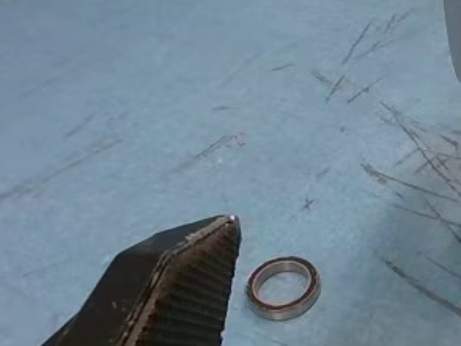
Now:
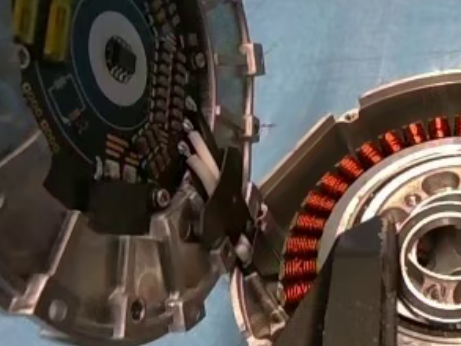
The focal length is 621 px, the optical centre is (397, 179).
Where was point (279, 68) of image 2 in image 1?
out of view
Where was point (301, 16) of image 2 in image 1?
out of view
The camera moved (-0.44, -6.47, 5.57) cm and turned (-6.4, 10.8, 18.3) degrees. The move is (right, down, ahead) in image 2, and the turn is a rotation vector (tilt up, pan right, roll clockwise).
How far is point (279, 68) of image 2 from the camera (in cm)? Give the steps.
Match in image 1: out of view, so can't triangulate
Depth by eye ≈ 22.9 cm
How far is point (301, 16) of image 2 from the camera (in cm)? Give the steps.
Match in image 1: out of view, so can't triangulate
Depth by eye ≈ 25.0 cm
